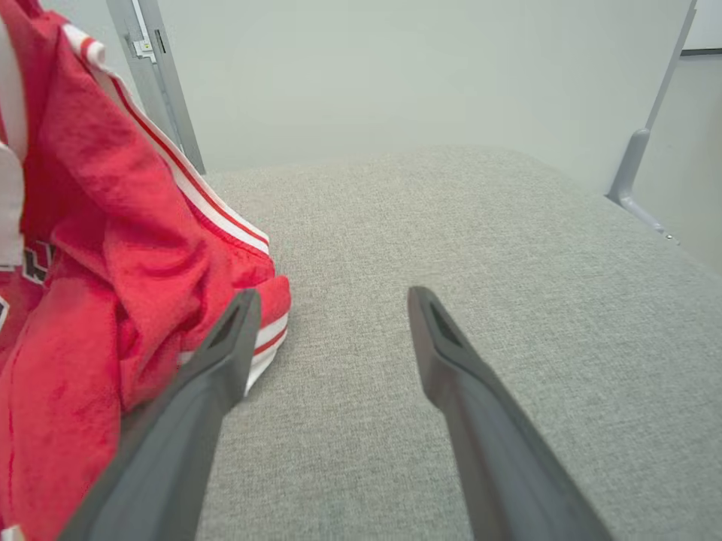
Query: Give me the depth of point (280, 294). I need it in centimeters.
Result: 20.3 cm
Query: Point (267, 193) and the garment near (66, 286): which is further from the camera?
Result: point (267, 193)
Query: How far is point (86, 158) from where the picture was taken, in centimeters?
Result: 15.9 cm
